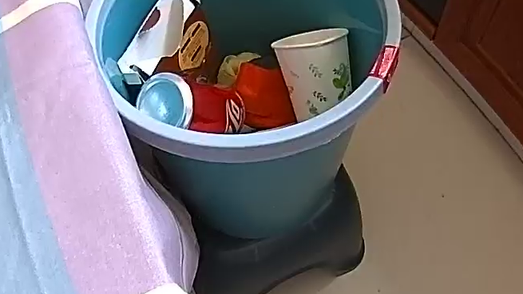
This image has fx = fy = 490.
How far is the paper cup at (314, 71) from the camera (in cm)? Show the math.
Real size ≈ 5.8 cm
Endpoints: (285, 82), (349, 60)
Size in the image = √((349 − 285)² + (82 − 60)²) = 68 px
Distance from the camera = focal length × real size / size in the image = 490 × 5.8 / 68 = 41.8 cm
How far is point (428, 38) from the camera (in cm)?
74.6
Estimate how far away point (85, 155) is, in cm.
23.5
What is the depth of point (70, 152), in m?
0.24
